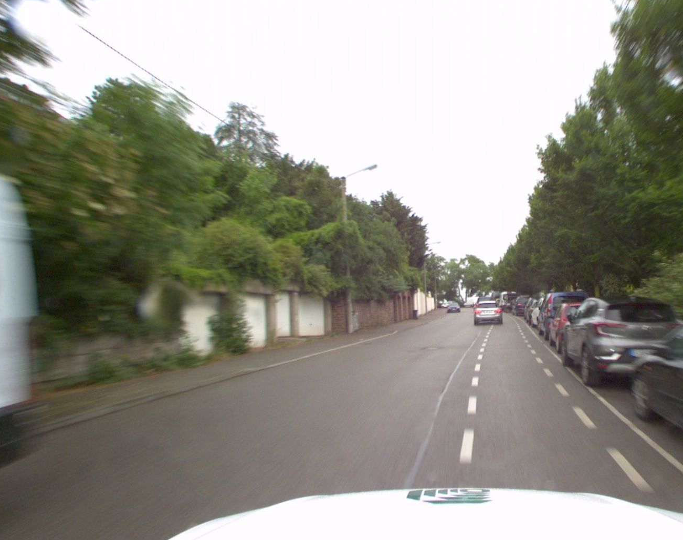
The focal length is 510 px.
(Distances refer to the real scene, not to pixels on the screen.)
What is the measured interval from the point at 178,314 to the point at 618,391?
35.6 feet

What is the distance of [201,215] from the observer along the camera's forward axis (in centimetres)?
1364

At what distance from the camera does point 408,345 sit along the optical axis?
17.9 m

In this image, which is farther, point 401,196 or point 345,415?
point 401,196

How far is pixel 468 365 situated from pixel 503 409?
4.47 m

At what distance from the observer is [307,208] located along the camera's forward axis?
99.0 feet

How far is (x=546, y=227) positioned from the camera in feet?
72.9

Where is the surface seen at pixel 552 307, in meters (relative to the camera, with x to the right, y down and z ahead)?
(7.70, 1.31, 17.40)

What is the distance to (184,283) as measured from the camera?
16014 millimetres

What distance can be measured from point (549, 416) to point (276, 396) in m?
4.47

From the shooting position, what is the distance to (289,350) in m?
18.3

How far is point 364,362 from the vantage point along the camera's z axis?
1290cm

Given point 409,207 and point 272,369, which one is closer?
point 272,369

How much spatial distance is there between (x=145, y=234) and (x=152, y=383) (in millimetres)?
3447

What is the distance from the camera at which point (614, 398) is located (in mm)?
6948

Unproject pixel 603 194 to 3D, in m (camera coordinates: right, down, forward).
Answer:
(7.36, -2.11, 13.24)

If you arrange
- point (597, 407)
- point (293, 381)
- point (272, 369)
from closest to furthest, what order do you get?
point (597, 407), point (293, 381), point (272, 369)

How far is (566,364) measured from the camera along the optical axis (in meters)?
10.6

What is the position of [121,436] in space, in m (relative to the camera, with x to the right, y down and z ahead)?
(-2.51, 1.95, 6.56)

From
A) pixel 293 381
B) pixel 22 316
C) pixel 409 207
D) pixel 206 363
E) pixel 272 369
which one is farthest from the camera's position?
pixel 409 207

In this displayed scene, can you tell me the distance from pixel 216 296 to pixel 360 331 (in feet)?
39.8

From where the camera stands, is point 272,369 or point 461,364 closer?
point 461,364

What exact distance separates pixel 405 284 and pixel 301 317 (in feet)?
53.1
